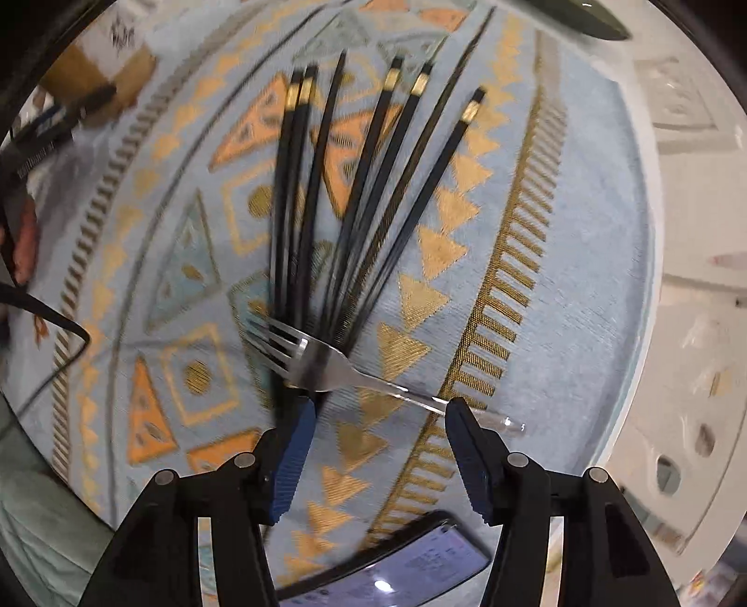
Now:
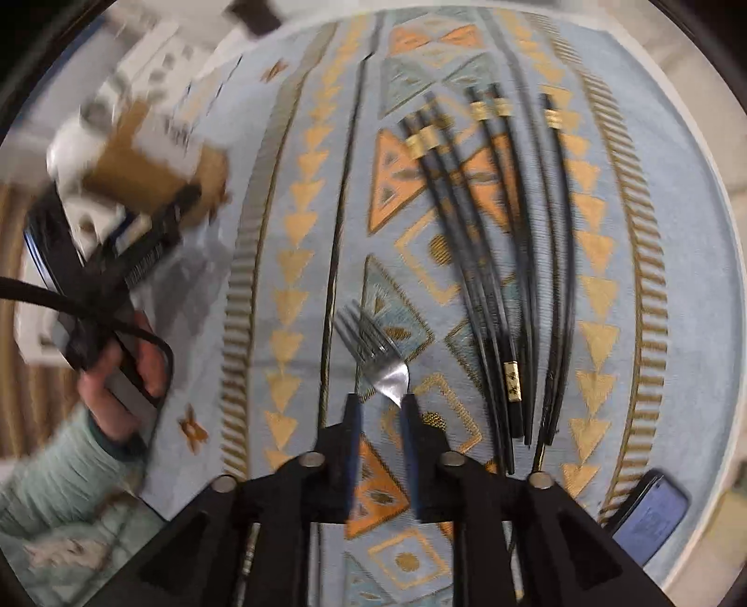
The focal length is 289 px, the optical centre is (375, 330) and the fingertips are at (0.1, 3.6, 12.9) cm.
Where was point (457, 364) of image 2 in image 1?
[233, 320]
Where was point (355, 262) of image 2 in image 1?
[186, 193]
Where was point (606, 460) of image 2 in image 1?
[378, 480]
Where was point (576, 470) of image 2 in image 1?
[338, 477]
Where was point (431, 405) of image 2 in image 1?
[201, 354]
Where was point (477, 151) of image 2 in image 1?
[357, 115]
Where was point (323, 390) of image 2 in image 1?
[125, 309]
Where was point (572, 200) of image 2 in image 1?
[436, 194]
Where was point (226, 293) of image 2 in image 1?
[92, 198]
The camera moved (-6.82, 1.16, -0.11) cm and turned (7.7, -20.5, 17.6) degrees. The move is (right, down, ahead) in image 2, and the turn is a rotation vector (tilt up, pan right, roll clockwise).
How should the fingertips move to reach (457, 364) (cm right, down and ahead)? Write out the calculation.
In image 1: (233, 320)
Lens distortion: too large to triangulate
Estimated depth ≈ 16.4 cm
Right of the camera ≈ 4.8 cm
Down from the camera ≈ 2.0 cm
From the fingertips = (right, down, depth) - fingertips = (4.8, 2.0, 16.4) - (0.1, 3.6, 12.9) = (4.7, -1.6, 3.5) cm
Between the fingers? no
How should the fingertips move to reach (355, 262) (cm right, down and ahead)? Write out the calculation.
In image 1: (186, 193)
Lens distortion: too large to triangulate
Estimated depth ≈ 18.7 cm
Right of the camera ≈ -1.3 cm
Down from the camera ≈ -4.6 cm
From the fingertips = (right, down, depth) - fingertips = (-1.3, -4.6, 18.7) - (0.1, 3.6, 12.9) = (-1.4, -8.2, 5.8) cm
Between the fingers? no
